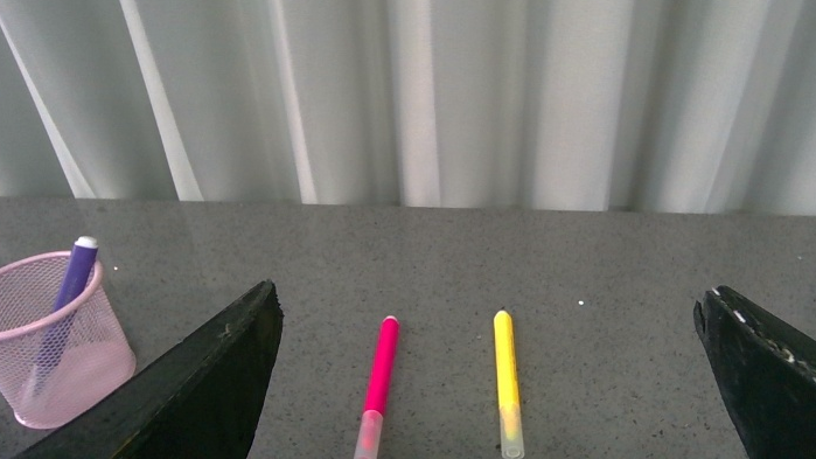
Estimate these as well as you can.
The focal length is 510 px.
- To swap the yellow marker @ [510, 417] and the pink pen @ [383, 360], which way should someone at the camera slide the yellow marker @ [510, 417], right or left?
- left
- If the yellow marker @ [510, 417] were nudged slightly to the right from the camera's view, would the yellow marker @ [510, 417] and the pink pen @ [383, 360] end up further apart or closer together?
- further apart
